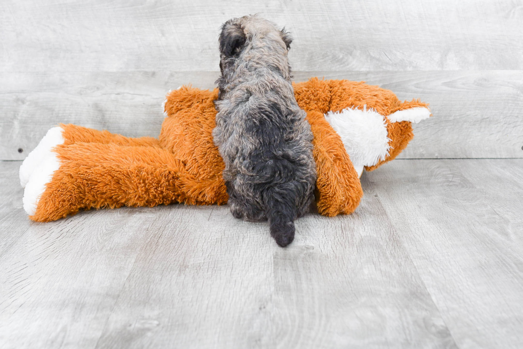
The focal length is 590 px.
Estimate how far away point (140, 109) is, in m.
0.97
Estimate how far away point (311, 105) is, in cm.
84.0
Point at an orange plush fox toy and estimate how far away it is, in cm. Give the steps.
Position in the image: (199, 161)
Edge pixels: (23, 180), (429, 113)
Size in pixels = √((429 − 23)² + (180 − 113)²) = 411 px
Real size ≈ 55.8 cm
Distance = focal length × real size / size in pixels = 590 × 55.8 / 411 = 80.1 cm
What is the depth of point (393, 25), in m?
0.94
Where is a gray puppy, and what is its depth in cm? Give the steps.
Position in the image: (262, 129)
Edge pixels: (245, 16), (282, 246)
Size in pixels = √((282 − 245)² + (246 − 16)²) = 233 px
Real size ≈ 29.0 cm
Distance = focal length × real size / size in pixels = 590 × 29.0 / 233 = 73.4 cm
